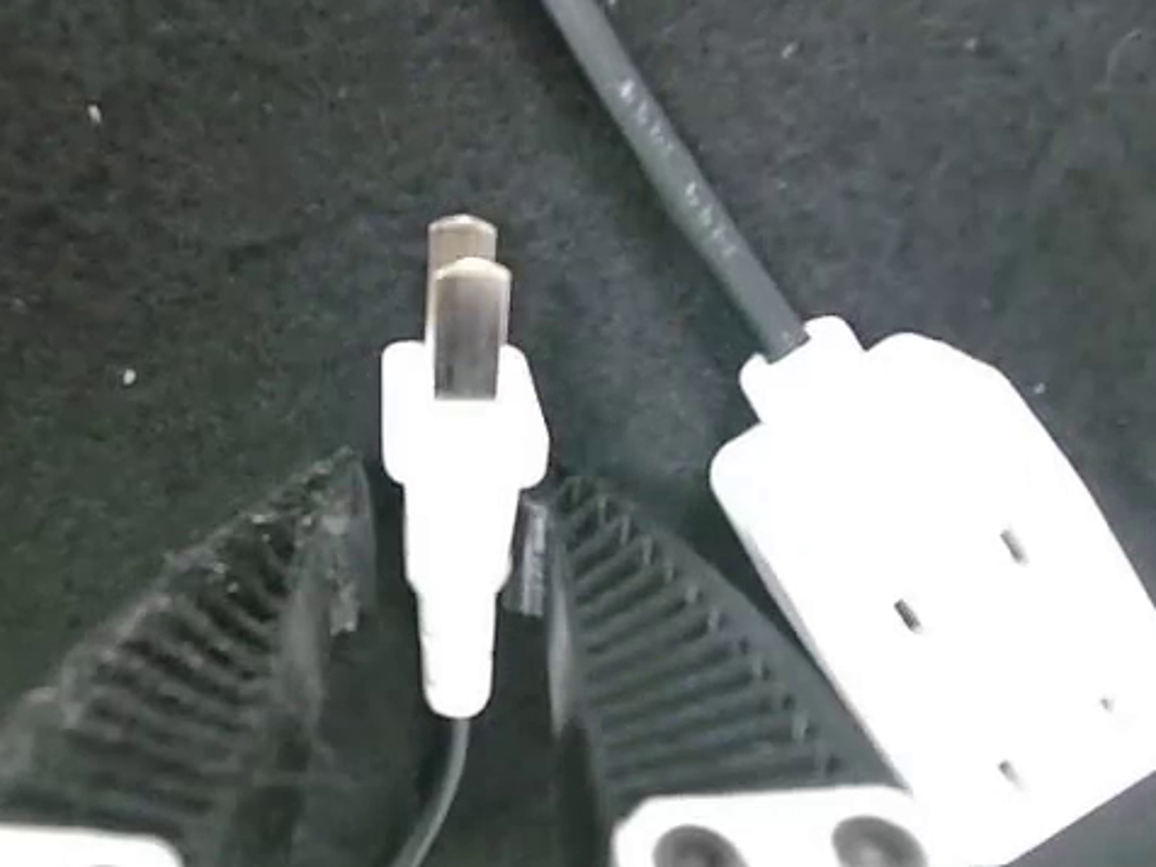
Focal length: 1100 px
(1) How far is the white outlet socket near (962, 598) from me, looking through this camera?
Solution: I'd estimate 0.105 metres.
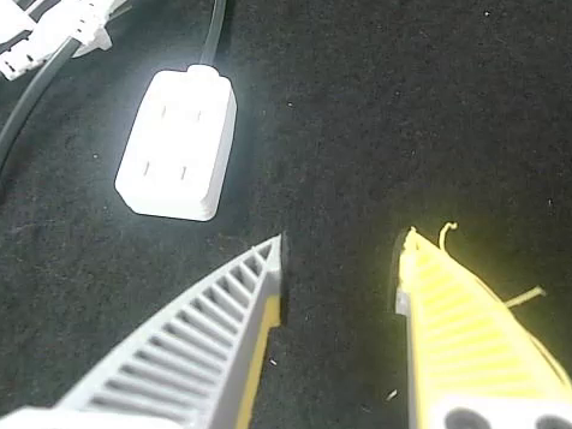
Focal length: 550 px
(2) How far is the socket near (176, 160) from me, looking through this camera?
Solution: I'd estimate 0.175 metres.
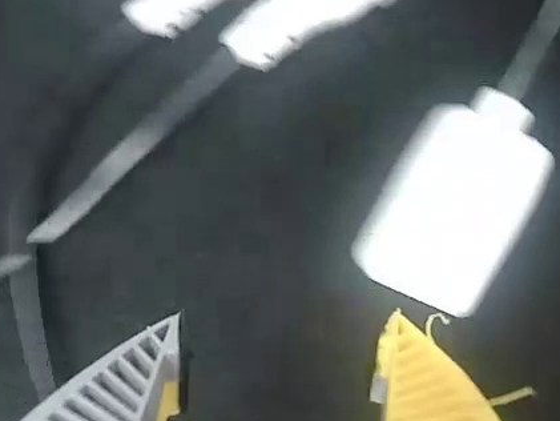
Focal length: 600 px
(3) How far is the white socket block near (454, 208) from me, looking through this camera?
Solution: I'd estimate 0.142 metres.
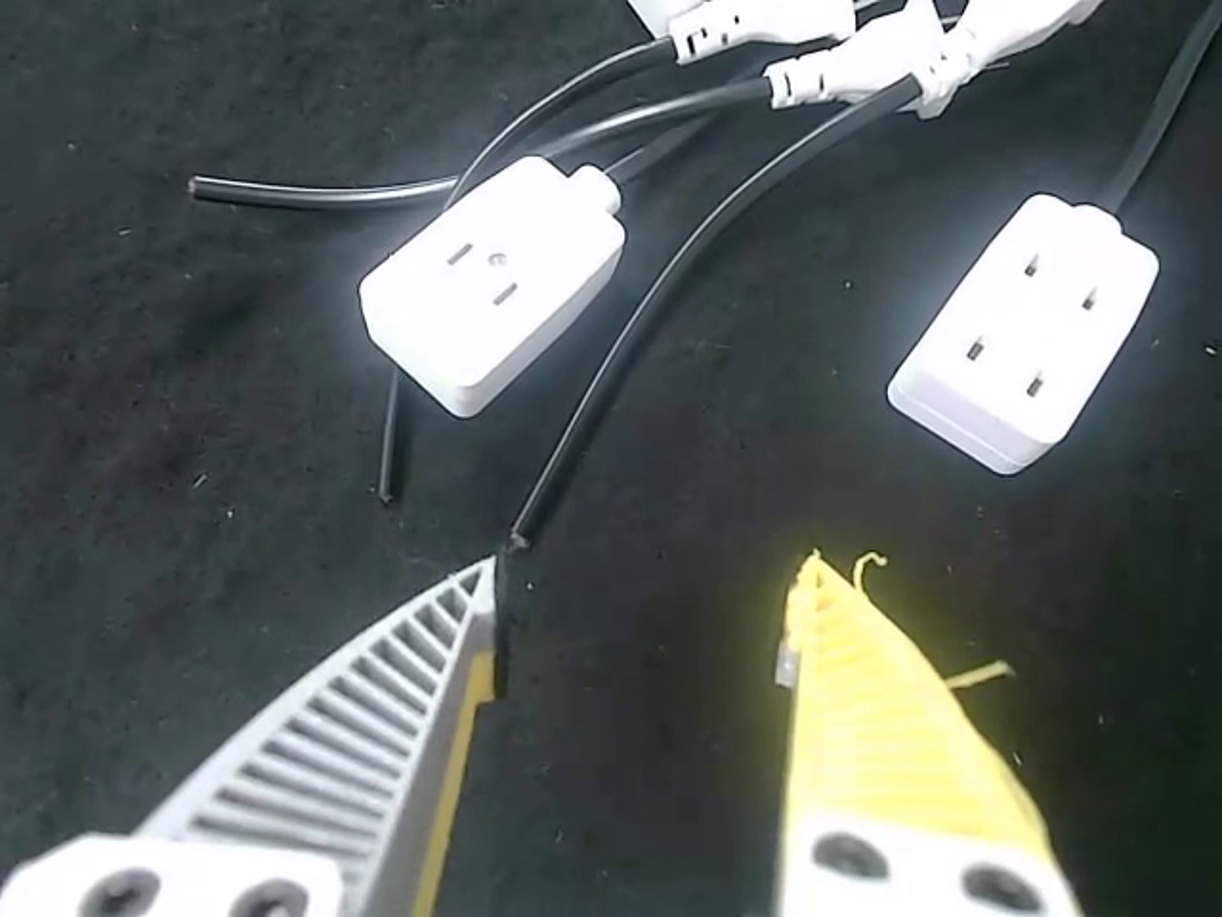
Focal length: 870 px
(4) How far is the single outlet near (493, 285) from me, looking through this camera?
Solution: I'd estimate 0.164 metres.
